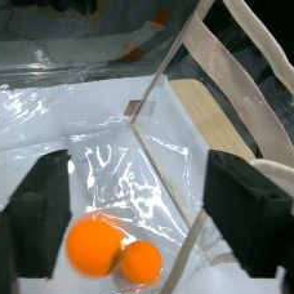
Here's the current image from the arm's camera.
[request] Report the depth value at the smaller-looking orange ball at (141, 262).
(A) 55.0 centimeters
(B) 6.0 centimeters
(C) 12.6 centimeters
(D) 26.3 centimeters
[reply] (D) 26.3 centimeters
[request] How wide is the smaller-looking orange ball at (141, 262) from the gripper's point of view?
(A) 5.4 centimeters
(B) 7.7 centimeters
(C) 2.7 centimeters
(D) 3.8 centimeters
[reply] (D) 3.8 centimeters
